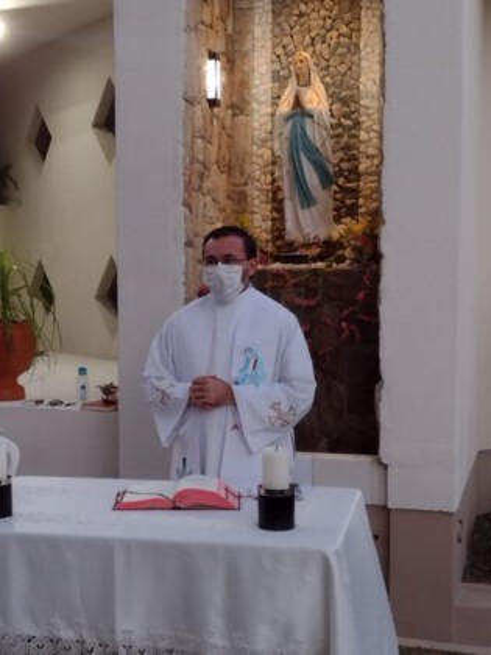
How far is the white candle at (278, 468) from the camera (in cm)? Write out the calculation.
Opposite edges: (276, 446), (276, 490)
Actual size ≈ 12.0 cm
Size in pixels = 490 - 446 = 44 px
Focal length ≈ 1090 px
Distance = focal length * actual size / size in pixels = 1090 * 12.0 / 44 = 297.3 cm
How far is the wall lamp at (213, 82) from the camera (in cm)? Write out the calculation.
Opposite edges: (213, 52), (213, 107)
Actual size ≈ 26.5 cm
Size in pixels = 107 - 52 = 55 px
Distance = focal length * actual size / size in pixels = 1090 * 26.5 / 55 = 525.2 cm
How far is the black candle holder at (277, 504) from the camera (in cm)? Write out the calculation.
Opposite edges: (290, 484), (290, 530)
Actual size ≈ 12.5 cm
Size in pixels = 530 - 484 = 46 px
Distance = focal length * actual size / size in pixels = 1090 * 12.5 / 46 = 296.2 cm
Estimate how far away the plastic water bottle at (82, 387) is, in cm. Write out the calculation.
Opposite edges: (82, 366), (82, 404)
Actual size ≈ 19.3 cm
Size in pixels = 404 - 366 = 38 px
Distance = focal length * actual size / size in pixels = 1090 * 19.3 / 38 = 553.6 cm
